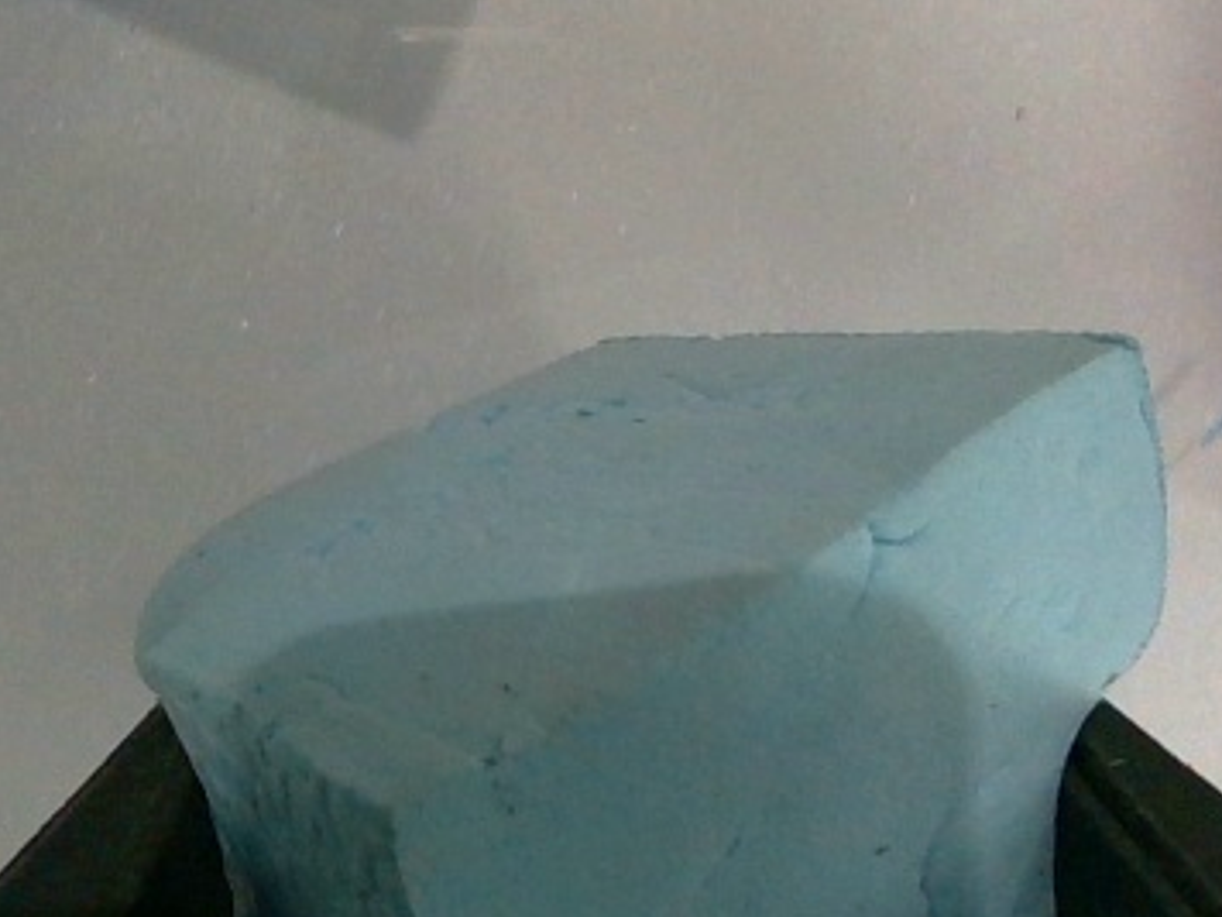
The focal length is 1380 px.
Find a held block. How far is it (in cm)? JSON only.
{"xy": [698, 722], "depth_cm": 7.2}
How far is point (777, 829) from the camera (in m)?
0.076
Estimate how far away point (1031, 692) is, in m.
0.086
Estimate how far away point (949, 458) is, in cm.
8.1
